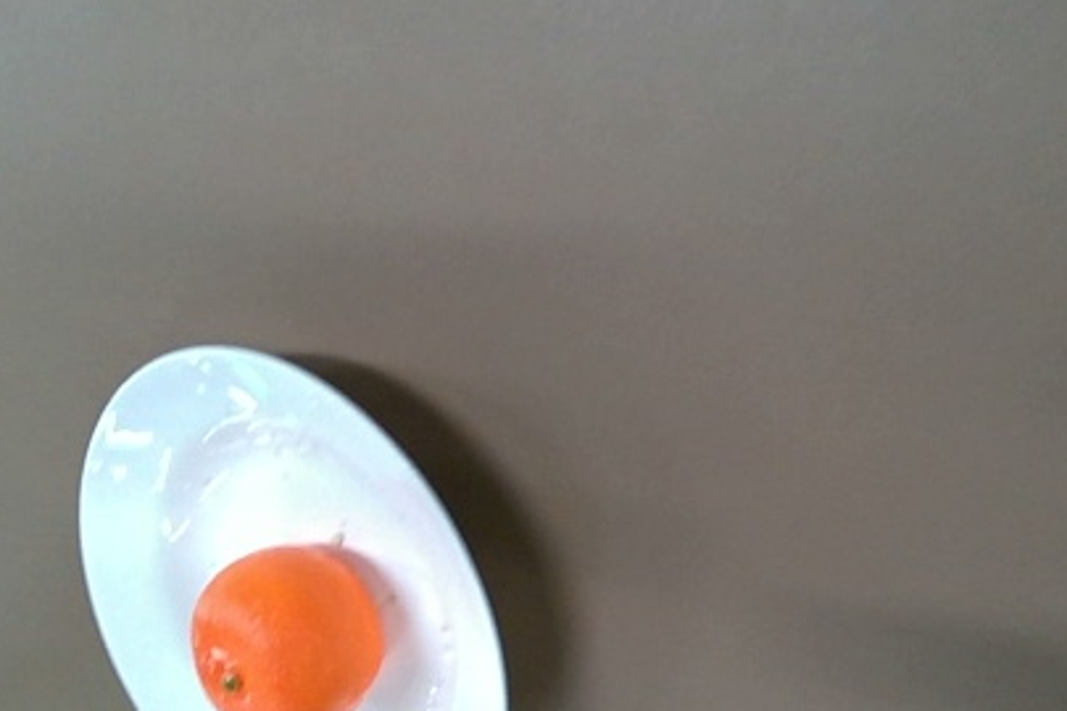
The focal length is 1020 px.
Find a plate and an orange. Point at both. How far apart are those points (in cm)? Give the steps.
Plate: pixel (227, 451), depth ≈ 42.0 cm
Orange: pixel (285, 633), depth ≈ 36.8 cm
Difference in the image plane ≈ 7.4 cm
Depth difference = 42.0 - 36.8 = 5.2 cm
Total distance = sqrt(difference in the image plane^2 + depth difference^2) = sqrt(7.4^2 + 5.2^2) = 9.0 cm
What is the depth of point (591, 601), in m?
0.361
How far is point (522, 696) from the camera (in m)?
0.390
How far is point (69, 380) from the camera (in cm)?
48.5
